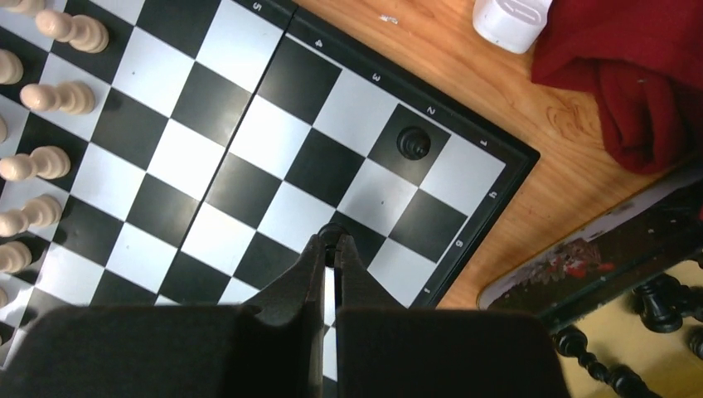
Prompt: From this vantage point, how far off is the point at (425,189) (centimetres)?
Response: 18.6

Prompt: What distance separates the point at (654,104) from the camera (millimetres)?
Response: 150

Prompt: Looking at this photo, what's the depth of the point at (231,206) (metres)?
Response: 0.189

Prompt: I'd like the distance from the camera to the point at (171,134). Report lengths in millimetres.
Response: 181

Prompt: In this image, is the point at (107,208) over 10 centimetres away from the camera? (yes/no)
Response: yes

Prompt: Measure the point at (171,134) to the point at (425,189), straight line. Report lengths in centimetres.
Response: 13.4

